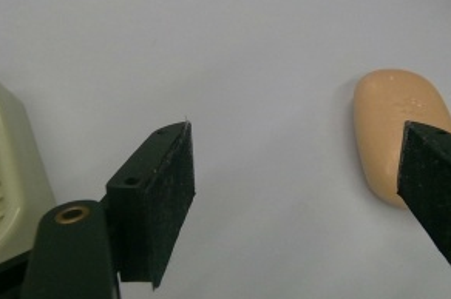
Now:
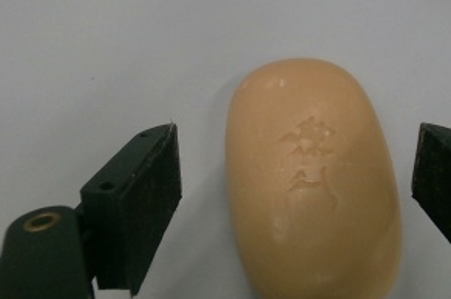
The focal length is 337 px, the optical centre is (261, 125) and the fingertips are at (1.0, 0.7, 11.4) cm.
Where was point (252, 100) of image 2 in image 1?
[367, 93]
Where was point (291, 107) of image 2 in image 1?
[392, 99]
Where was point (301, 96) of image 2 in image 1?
[398, 94]
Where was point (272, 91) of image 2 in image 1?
[379, 89]
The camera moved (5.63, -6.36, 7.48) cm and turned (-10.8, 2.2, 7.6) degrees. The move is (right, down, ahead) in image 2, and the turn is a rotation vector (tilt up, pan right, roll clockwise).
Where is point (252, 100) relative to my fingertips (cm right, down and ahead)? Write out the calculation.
In image 1: (367, 93)
Lens distortion: small
Corrected for the turn = (367, 93) rotated by (10.8, -2.2, -7.6) degrees = (347, 14)
Disparity in x = 347 - 252 = 95 px
Pixels from centre = 347 - 261 = 86 px
Depth = (focal length * move right - pixels from centre * move ahead) / disparity = (337 * 5.63 - 86 * 7.48) / 95 = (1897.31 - 643.28) / 95 = 1254.03 / 95 = 13.2 cm
Right of the camera = (x - centre x) * depth / focal length = (252 - 261) * 13.2 / 337 = -0.4 cm
Down from the camera = (y - centre y) * depth / focal length = (100 - 125) * 13.2 / 337 = -1.0 cm
Offset = (right, down, depth) - fingertips = (-0.4, -1.0, 13.2) - (1.0, 0.7, 11.4) = (-1.4, -1.7, 1.8) cm
Would the fingertips close on that exact spot? no
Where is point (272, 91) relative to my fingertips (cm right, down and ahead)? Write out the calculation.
In image 1: (379, 89)
Lens distortion: small
Corrected for the turn = (379, 89) rotated by (10.8, -2.2, -7.6) degrees = (359, 8)
Disparity in x = 359 - 272 = 87 px
Pixels from centre = 359 - 261 = 98 px
Depth = (focal length * move right - pixels from centre * move ahead) / disparity = (337 * 5.63 - 98 * 7.48) / 87 = (1897.31 - 733.04) / 87 = 1164.27 / 87 = 13.4 cm
Right of the camera = (x - centre x) * depth / focal length = (272 - 261) * 13.4 / 337 = 0.4 cm
Down from the camera = (y - centre y) * depth / focal length = (91 - 125) * 13.4 / 337 = -1.4 cm
Offset = (right, down, depth) - fingertips = (0.4, -1.4, 13.4) - (1.0, 0.7, 11.4) = (-0.6, -2.1, 2.0) cm
Would the fingertips close on that exact spot? no
